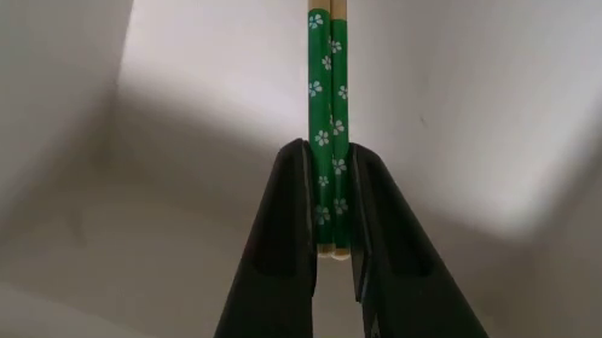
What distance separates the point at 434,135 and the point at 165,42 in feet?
0.616

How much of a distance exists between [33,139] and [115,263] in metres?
0.077

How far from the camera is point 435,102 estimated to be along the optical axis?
0.841ft

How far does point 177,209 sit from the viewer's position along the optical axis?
0.922ft

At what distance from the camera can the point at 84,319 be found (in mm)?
181

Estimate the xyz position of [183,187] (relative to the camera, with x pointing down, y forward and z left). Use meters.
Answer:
(0.014, 0.289, 0.087)

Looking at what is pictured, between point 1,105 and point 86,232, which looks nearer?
point 1,105

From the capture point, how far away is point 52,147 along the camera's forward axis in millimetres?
213

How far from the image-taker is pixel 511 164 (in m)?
0.268

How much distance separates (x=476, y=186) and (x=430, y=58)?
96 mm

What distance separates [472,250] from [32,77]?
0.296 meters

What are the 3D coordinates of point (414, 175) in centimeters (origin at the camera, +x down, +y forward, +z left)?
(0.5, 27.6, -7.9)

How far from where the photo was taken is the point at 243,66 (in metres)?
0.257

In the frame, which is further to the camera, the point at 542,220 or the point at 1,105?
the point at 542,220

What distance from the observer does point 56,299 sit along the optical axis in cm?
18.4

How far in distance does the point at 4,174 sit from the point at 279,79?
0.521 ft

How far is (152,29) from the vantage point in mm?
249

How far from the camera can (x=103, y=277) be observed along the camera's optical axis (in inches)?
8.07

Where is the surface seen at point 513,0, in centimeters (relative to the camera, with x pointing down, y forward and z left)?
(-10.0, 23.2, -12.6)

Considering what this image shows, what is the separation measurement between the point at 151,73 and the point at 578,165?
28.9 centimetres

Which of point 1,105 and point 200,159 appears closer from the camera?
point 1,105
